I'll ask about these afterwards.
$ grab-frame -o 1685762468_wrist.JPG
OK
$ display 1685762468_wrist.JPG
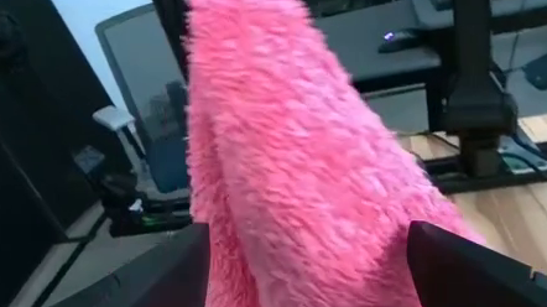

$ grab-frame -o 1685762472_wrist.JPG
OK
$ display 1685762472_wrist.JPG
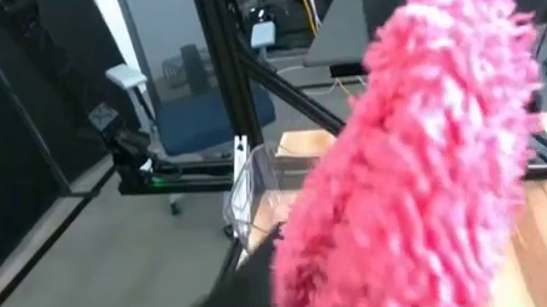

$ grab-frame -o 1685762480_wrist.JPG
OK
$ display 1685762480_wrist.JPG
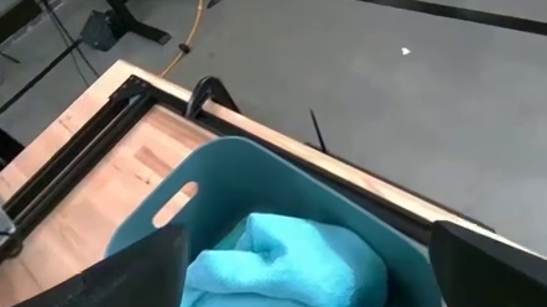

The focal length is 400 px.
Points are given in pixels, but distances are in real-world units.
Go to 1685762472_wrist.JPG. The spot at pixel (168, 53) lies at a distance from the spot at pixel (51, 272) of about 118.6 cm.
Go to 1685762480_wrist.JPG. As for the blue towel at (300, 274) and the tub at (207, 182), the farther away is the tub.
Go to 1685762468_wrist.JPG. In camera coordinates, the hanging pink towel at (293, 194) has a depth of 10.5 cm.
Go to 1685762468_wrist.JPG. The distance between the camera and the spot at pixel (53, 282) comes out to 203.2 cm.
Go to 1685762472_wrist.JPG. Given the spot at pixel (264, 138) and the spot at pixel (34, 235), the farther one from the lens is the spot at pixel (34, 235).
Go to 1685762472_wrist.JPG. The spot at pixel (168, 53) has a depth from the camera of 196.0 cm.
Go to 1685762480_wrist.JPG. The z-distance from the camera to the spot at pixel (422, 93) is 161.9 cm.
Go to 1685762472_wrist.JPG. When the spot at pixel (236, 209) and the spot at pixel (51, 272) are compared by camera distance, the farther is the spot at pixel (51, 272).
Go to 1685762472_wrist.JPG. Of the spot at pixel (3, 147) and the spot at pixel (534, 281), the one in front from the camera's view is the spot at pixel (534, 281).
